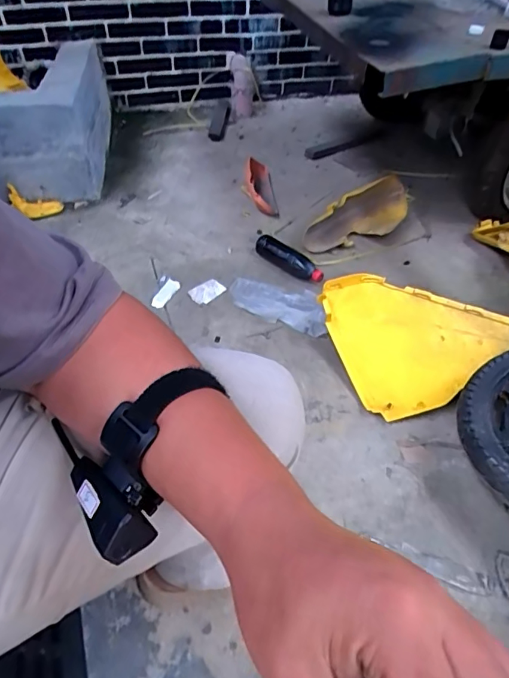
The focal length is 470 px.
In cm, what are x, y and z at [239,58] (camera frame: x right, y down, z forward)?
(-5.8, -108.2, 180.7)

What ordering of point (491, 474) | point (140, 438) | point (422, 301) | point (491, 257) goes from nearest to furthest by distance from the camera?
point (140, 438) < point (491, 474) < point (422, 301) < point (491, 257)

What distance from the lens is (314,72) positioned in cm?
186.9

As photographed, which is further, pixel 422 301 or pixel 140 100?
pixel 140 100

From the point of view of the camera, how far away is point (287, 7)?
123.3cm

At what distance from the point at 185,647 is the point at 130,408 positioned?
569 mm

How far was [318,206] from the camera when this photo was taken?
1.437 m

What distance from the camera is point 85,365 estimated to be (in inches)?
12.01

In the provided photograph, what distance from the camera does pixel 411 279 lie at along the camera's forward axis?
1316mm

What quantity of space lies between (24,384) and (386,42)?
3.623 feet

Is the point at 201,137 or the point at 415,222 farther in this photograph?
the point at 201,137

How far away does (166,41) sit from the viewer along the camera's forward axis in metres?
1.781

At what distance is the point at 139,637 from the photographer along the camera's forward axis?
27.59 inches

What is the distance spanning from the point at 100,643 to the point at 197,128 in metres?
1.709

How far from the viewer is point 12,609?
36.0 centimetres

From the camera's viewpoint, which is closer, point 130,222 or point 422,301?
point 422,301

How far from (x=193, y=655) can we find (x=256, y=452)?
1.913ft

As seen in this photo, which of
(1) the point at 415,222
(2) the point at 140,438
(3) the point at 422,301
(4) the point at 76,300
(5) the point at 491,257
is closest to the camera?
(2) the point at 140,438

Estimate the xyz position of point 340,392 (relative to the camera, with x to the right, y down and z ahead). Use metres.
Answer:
(0.182, 0.113, 1.016)

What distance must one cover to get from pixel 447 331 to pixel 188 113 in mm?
1435

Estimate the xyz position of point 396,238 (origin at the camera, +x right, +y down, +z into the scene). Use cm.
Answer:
(42.8, -30.4, 142.6)

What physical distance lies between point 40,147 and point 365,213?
98.2cm

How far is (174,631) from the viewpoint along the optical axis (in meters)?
0.704
